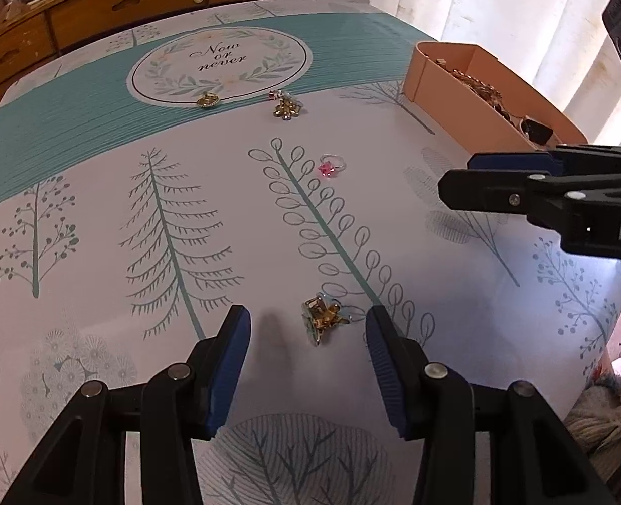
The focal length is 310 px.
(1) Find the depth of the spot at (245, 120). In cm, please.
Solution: 21.7 centimeters
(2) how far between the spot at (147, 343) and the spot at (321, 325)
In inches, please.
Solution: 3.4 inches
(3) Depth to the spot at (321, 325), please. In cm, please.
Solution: 13.6 centimeters
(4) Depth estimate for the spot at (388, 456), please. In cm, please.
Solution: 11.6 centimeters
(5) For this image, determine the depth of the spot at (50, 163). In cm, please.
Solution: 18.3 centimeters
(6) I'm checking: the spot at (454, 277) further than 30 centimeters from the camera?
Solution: no
